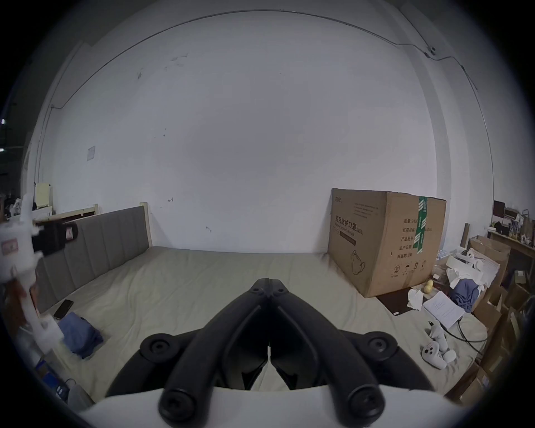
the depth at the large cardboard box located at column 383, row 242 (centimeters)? 54.0 centimeters
